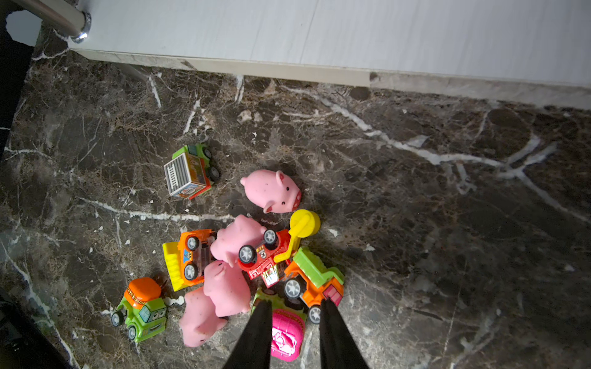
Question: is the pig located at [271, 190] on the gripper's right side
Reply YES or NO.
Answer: NO.

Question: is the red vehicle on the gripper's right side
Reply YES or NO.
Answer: NO.

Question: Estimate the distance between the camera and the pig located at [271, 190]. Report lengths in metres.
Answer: 0.164m.

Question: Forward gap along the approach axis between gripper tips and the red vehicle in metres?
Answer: 0.056m.

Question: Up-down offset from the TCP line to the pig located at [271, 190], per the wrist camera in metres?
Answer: Up 0.014m.

